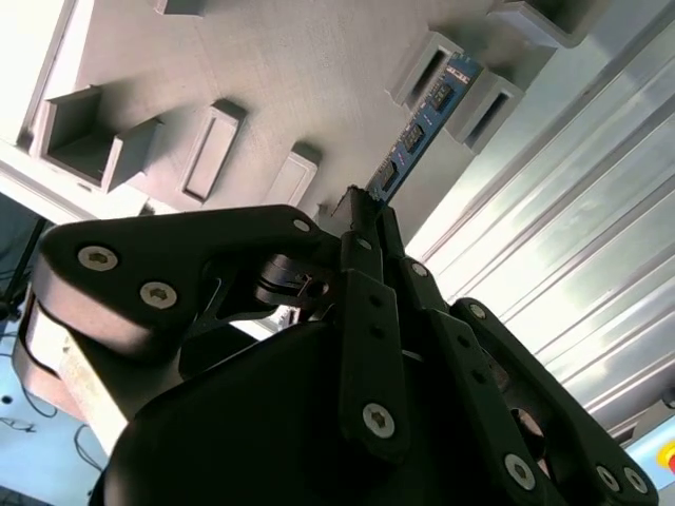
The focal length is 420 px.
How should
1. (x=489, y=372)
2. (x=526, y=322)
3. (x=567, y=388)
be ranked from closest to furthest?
(x=489, y=372)
(x=526, y=322)
(x=567, y=388)

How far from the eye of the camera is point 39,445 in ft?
5.05

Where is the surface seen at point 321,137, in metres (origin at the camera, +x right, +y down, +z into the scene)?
(-0.008, -0.061, 0.229)

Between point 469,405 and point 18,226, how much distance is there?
151.2cm

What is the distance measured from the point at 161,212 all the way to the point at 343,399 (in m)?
0.23

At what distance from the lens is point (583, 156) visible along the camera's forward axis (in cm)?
23.2

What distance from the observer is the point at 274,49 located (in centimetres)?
20.8

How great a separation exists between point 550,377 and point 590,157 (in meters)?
0.17

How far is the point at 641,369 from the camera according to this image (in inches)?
12.08

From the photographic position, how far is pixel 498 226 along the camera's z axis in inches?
10.10

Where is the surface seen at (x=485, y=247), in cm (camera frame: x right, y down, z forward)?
(9.5, -0.2, 26.4)

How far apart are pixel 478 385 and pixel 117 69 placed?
23.0cm

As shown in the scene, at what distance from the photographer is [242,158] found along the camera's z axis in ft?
0.78

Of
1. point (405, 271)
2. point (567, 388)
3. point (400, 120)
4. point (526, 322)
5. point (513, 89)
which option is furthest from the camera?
point (567, 388)

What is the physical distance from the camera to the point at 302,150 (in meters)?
0.23

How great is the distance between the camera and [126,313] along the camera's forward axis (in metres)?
0.07

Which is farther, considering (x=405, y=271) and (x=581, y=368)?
(x=581, y=368)

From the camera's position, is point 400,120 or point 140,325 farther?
point 400,120

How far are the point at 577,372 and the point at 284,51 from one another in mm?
301

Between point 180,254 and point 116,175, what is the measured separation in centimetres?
15.2

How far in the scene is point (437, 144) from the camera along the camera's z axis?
22.7cm

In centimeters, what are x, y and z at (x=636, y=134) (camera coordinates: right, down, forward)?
(16.3, -6.3, 22.4)

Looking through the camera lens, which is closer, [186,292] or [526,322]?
[186,292]
